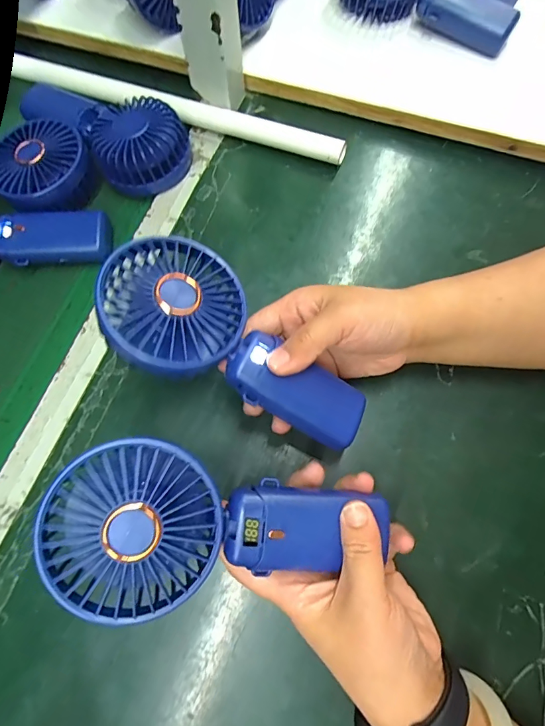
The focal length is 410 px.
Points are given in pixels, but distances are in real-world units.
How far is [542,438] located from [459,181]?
0.241 metres

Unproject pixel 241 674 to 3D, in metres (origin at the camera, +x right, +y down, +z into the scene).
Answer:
(-0.020, 0.201, 0.262)

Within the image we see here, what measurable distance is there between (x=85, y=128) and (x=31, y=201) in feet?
0.305

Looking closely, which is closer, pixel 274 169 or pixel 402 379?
pixel 402 379

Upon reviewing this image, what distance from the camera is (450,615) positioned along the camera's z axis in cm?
27.5

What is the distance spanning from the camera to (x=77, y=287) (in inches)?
14.11

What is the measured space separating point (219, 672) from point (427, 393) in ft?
0.800

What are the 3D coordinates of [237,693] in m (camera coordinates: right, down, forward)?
(-0.023, 0.212, 0.259)

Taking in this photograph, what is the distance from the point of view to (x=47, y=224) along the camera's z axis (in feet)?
1.146

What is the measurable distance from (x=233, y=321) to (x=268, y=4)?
0.354 m

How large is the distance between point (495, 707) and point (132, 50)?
606 mm

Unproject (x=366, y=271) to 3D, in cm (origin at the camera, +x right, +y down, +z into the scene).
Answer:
(8.1, -7.9, 34.8)

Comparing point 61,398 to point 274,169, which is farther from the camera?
point 274,169

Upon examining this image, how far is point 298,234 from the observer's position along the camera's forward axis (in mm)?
361

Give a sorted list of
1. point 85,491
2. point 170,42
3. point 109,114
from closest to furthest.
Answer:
point 85,491, point 109,114, point 170,42

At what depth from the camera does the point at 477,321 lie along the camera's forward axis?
273 millimetres

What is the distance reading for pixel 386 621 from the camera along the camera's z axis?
199 millimetres

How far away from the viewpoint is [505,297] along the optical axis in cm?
27.1

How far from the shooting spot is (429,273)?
13.94 inches

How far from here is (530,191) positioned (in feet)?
1.251

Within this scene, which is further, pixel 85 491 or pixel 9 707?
pixel 9 707

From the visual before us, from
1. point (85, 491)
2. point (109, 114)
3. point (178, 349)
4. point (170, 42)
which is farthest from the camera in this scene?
point (170, 42)

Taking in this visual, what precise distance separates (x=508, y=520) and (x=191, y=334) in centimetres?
26.0
